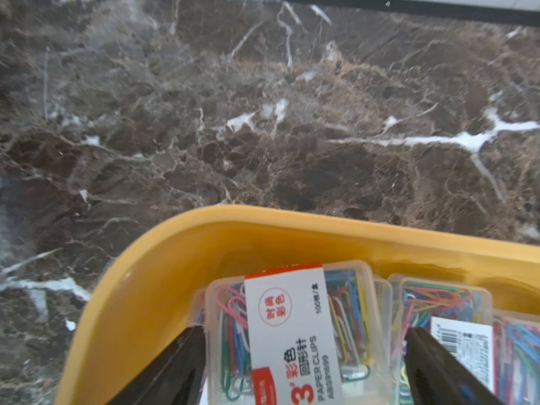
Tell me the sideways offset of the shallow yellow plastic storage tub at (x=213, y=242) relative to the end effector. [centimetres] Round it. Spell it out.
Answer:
left four centimetres
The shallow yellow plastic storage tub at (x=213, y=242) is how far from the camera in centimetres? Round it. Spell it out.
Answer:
ten centimetres
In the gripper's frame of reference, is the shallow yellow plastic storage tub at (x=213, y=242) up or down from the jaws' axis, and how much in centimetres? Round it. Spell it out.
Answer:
up three centimetres
